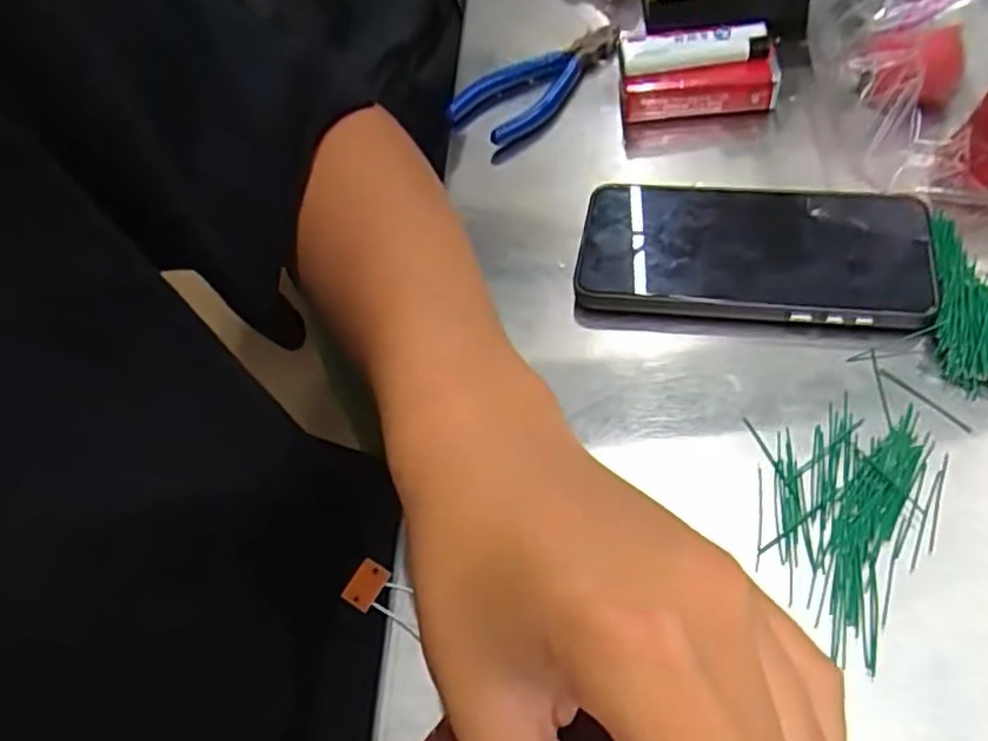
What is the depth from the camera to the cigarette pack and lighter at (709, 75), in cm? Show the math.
Edge pixels: (619, 81), (779, 67)
True size across the line of sight ≈ 9.1 cm
Size in the image = sqrt((779 - 619)^2 + (81 - 67)^2) = 161 px
Focal length ≈ 710 px
Distance from the camera = focal length * true size / size in the image = 710 * 9.1 / 161 = 40.1 cm
